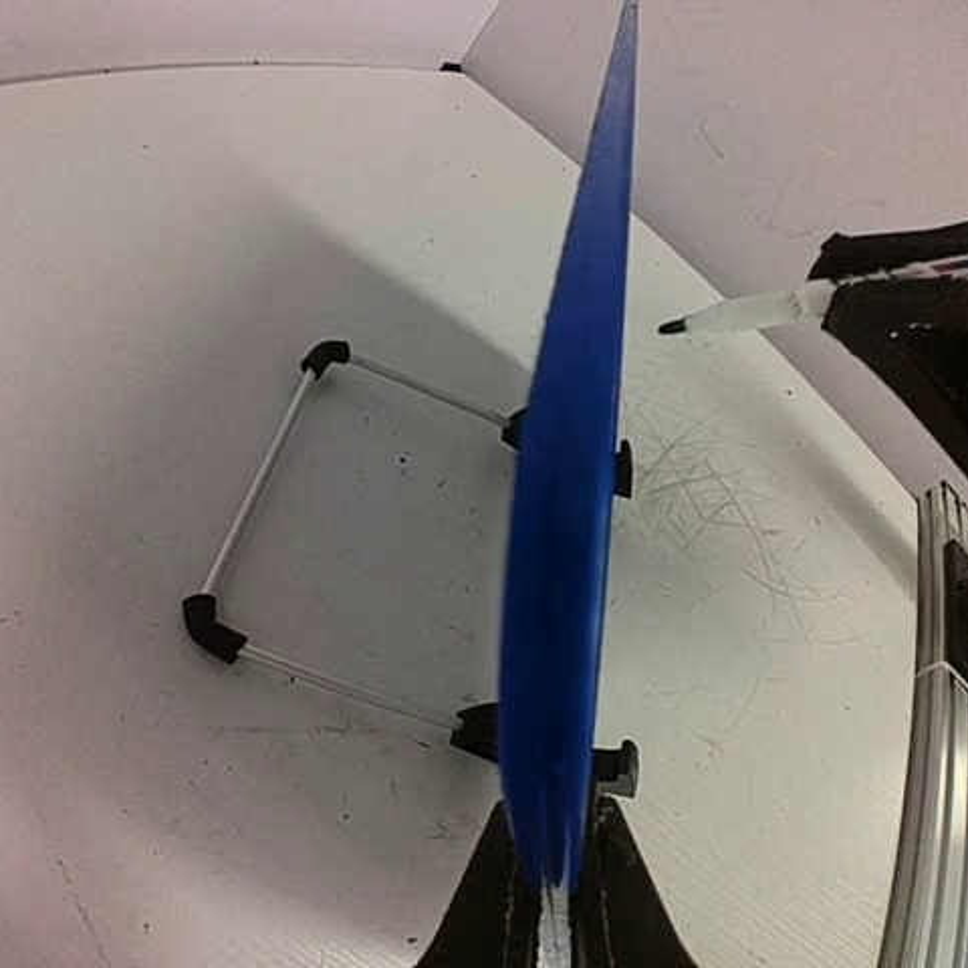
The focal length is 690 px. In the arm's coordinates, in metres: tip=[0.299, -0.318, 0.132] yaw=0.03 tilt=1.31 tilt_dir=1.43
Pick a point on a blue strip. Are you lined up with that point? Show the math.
Blue strip: at (559, 545)
Where the gripper would land if lowered straight down: (329, 909)
Offset right in the picture ≈ -0.033 m, ignoring height (the point only appears right of the landing spot because of the viewpoint)
Offset up in the picture ≈ 0.003 m
Picture right, in the arm's axes = (cos(yaw), sin(yaw)) = (cos(0.03), sin(0.03)) = (1.000, 0.030)
Picture up, in the arm's axes = (-sin(yaw), cos(yaw)) = (-0.030, 1.000)
Move = offset right · picture right + offset up · picture up = -0.033 · (1.000, 0.030) + 0.003 · (-0.030, 1.000) = (-0.033, 0.002) m
Target = tip + move = (0.299, -0.318) + (-0.033, 0.002) = (0.266, -0.316) m
Length of the move = √((-0.033)² + 0.002²) = 0.033 m
Lined up (within 0.02 m)? 0.033 ≥ 0.02, so no
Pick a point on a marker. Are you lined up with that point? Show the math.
Marker: at (805, 303)
Where the gripper would land if lowered straight down: (329, 909)
Offset right in the picture ≈ 0.035 m
Offset up in the picture ≈ 0.108 m
Picture right, in the arm's axes = (cos(yaw), sin(yaw)) = (cos(0.03), sin(0.03)) = (1.000, 0.030)
Picture up, in the arm's axes = (-sin(yaw), cos(yaw)) = (-0.030, 1.000)
Move = offset right · picture right + offset up · picture up = 0.035 · (1.000, 0.030) + 0.108 · (-0.030, 1.000) = (0.032, 0.109) m
Target = tip + move = (0.299, -0.318) + (0.032, 0.109) = (0.331, -0.209) m
Length of the move = √(0.032² + 0.109²) = 0.114 m
Lined up (within 0.02 m)? 0.114 ≥ 0.02, so no
